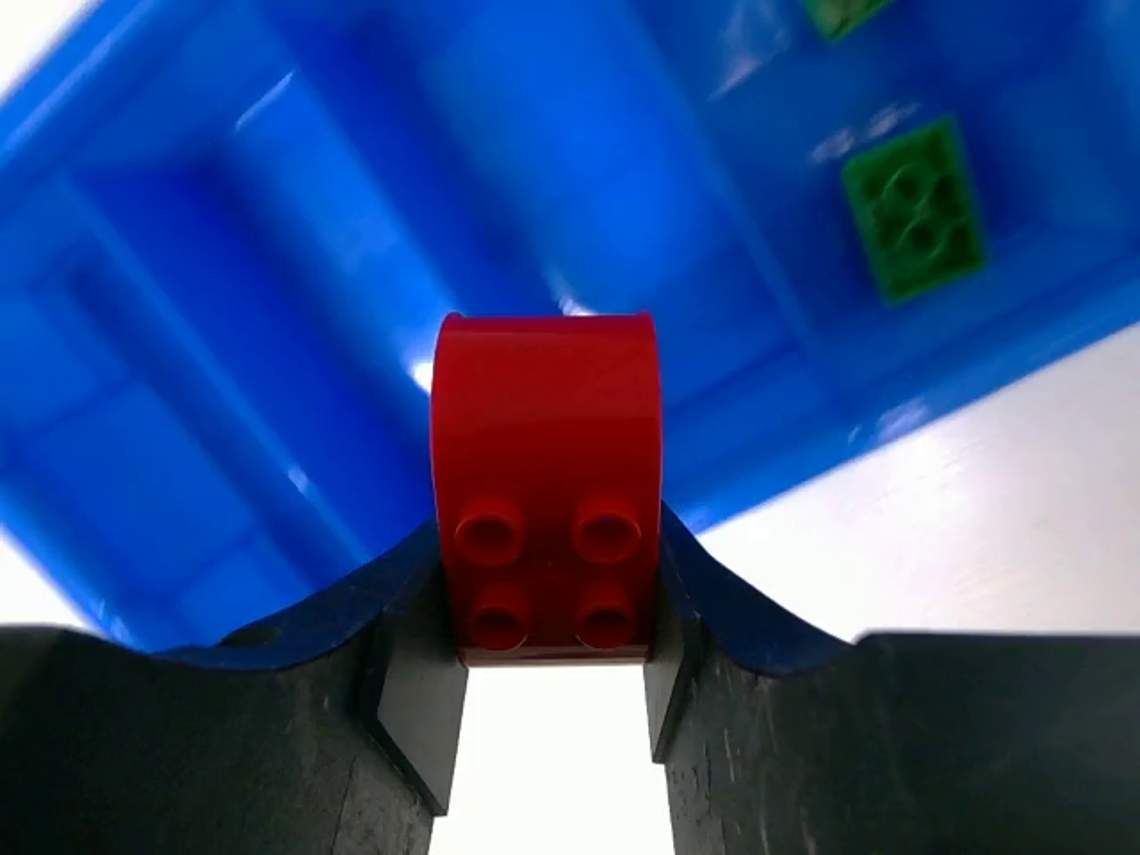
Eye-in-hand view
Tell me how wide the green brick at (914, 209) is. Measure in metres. 0.035m
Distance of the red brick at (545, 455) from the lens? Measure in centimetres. 9.9cm
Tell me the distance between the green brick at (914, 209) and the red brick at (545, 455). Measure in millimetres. 170mm
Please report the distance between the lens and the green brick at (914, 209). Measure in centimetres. 21.2cm
